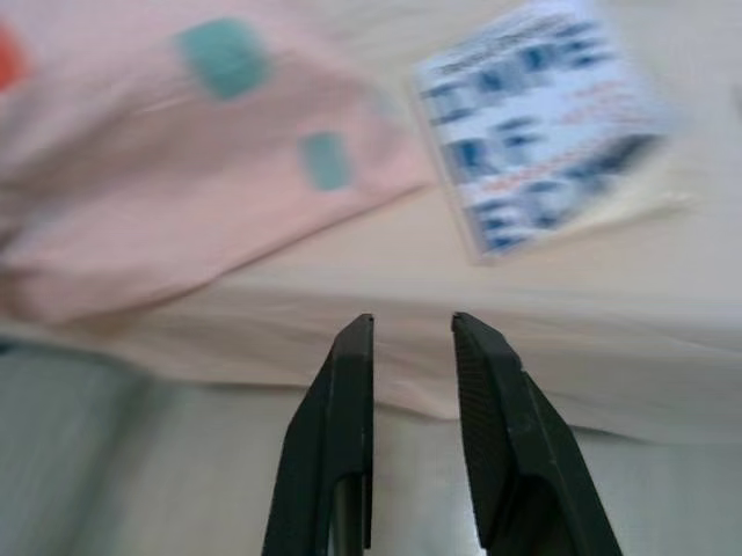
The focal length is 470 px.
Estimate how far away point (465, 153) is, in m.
0.37
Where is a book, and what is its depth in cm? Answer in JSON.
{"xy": [545, 116], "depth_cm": 35.5}
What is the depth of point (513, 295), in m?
0.33
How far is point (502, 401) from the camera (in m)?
0.08
